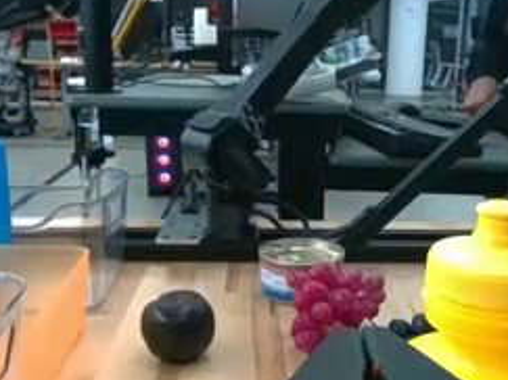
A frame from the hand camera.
Which side of the image, left or right, is nearer to the dark fruit seen at x=176, y=314?
left
Measuring sideways from the dark fruit seen at x=176, y=314, which edge of the frame, left or right, could a ruler reach only in the longest distance?
right
